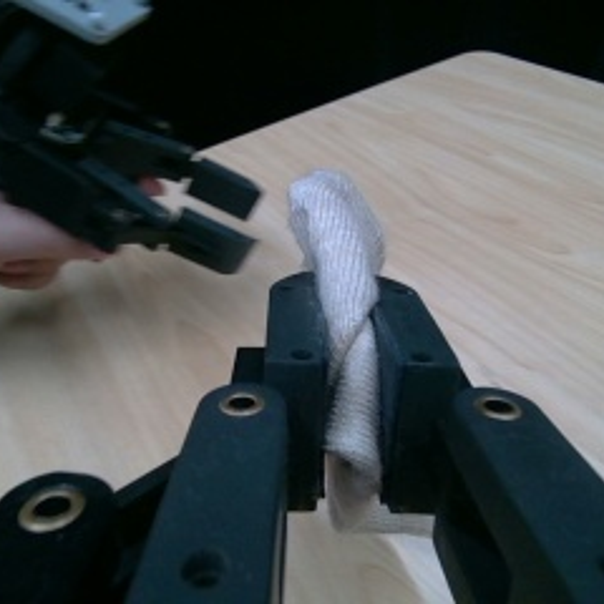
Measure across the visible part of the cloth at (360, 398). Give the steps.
Real size ≈ 8.5 cm
Edge pixels: (324, 173), (381, 530)
Size in pixels = √((381 - 324)² + (530 - 173)²) = 362 px
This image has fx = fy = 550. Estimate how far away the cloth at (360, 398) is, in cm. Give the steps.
Distance = focal length × real size / size in pixels = 550 × 8.5 / 362 = 12.9 cm
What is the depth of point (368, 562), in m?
0.213
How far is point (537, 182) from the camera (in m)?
0.401
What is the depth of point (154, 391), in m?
0.291
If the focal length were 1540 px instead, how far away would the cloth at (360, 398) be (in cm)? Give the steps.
Distance = focal length × real size / size in pixels = 1540 × 8.5 / 362 = 36.2 cm
